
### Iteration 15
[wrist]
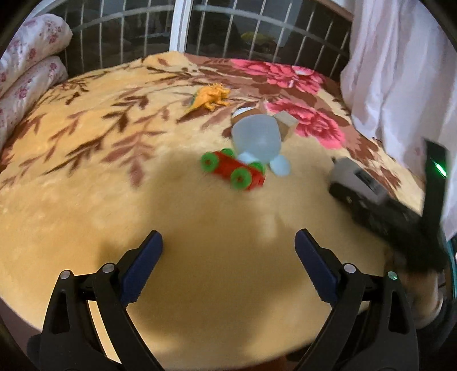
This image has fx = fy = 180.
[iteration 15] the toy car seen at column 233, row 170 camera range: 16.9 centimeters.

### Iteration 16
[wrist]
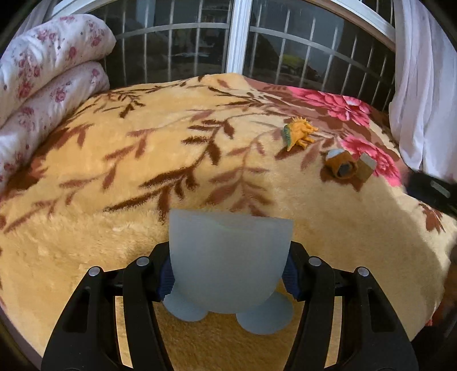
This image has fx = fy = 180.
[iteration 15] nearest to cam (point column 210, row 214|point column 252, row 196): Point column 210, row 214.

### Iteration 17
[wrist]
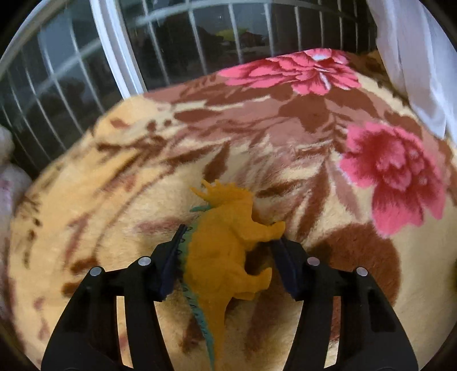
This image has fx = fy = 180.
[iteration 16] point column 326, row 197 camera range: 20.0 centimeters.
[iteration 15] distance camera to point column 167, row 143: 21.6 centimeters.
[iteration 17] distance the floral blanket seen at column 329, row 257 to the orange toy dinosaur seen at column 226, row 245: 7.3 centimeters.
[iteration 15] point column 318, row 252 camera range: 8.1 centimeters.
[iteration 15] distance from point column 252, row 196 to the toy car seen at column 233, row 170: 3.1 centimeters.
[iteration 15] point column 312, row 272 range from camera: 8.1 centimeters.
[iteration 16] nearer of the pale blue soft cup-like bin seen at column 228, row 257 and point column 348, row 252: The pale blue soft cup-like bin seen at column 228, row 257.
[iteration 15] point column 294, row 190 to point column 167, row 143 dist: 16.6 centimeters.
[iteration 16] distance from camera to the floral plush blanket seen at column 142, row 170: 18.8 centimeters.
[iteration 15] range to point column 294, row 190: 18.7 centimeters.
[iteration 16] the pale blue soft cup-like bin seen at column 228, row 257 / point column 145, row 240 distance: 8.5 centimeters.
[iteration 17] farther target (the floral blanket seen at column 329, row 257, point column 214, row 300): The floral blanket seen at column 329, row 257.
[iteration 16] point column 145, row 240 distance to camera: 11.9 centimeters.
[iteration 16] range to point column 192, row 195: 17.2 centimeters.
